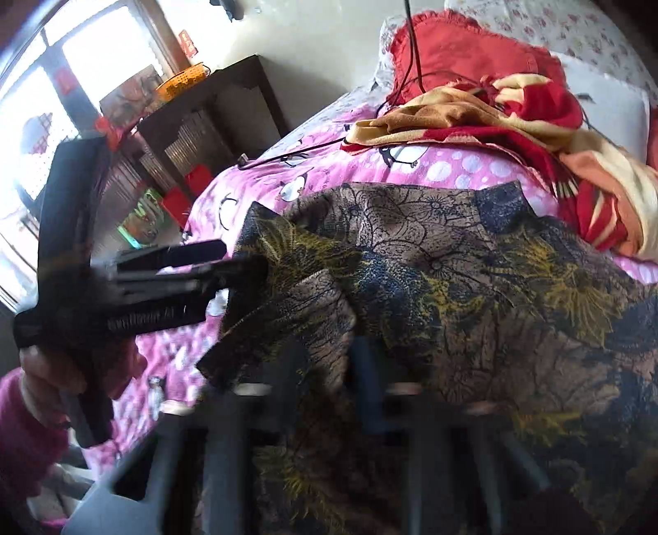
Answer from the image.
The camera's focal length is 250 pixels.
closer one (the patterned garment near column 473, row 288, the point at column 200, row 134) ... The patterned garment near column 473, row 288.
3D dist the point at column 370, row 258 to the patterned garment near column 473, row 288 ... 6.2cm.
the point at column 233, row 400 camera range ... 7.2cm.
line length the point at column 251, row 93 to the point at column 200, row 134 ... 72.9cm.
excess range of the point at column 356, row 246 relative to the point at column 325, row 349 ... 3.1cm.
